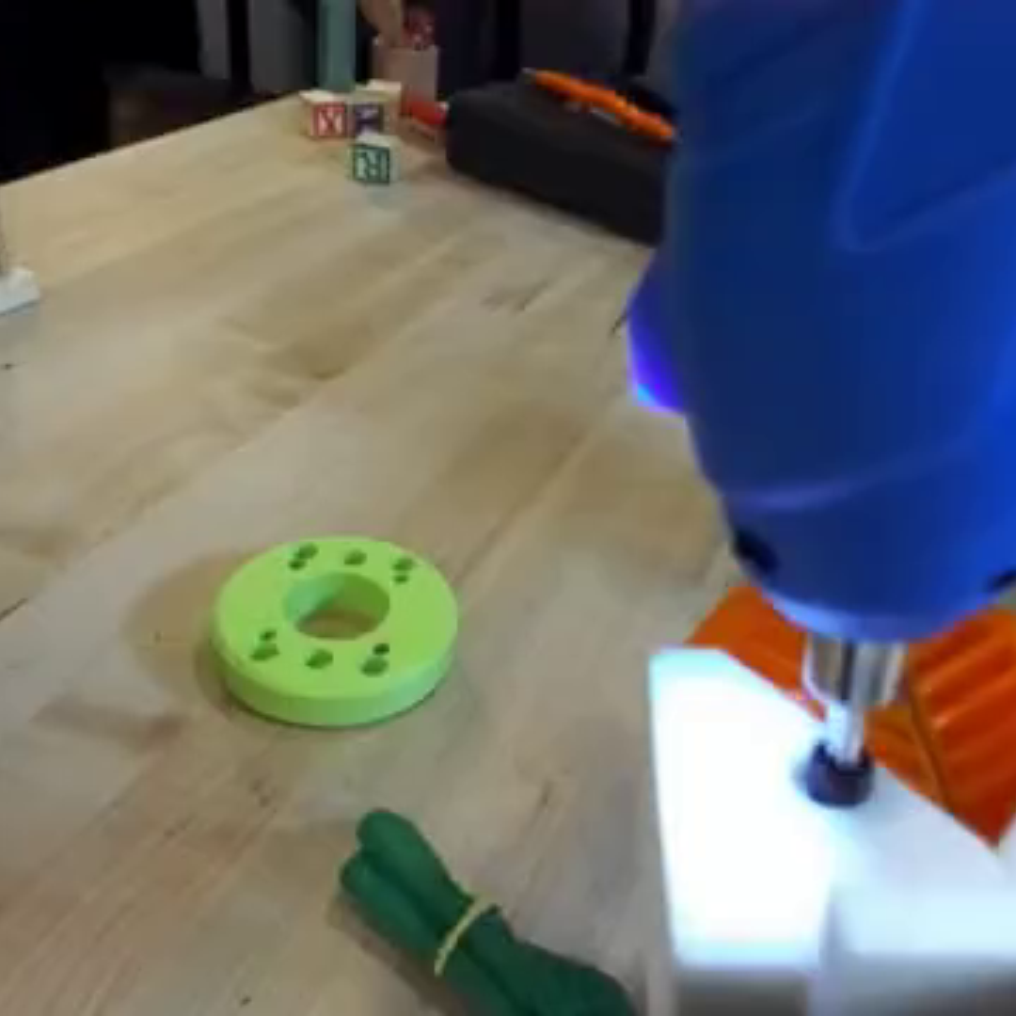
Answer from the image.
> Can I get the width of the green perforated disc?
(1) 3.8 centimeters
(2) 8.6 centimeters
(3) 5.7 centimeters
(2) 8.6 centimeters
